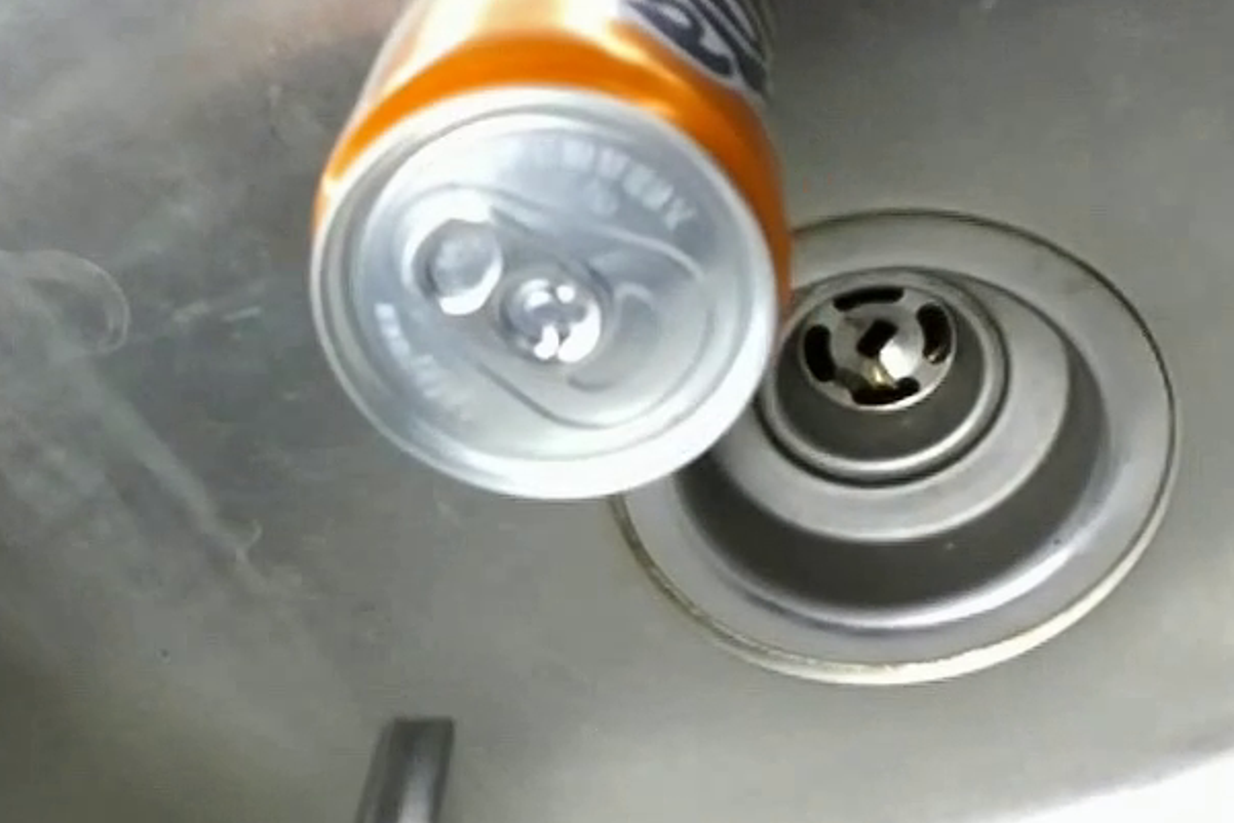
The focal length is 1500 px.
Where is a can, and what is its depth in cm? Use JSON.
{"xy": [551, 239], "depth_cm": 16.6}
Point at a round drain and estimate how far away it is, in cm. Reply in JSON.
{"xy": [916, 510], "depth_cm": 34.2}
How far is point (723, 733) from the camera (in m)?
0.36
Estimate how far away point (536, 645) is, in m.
0.35
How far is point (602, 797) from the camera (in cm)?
37.3
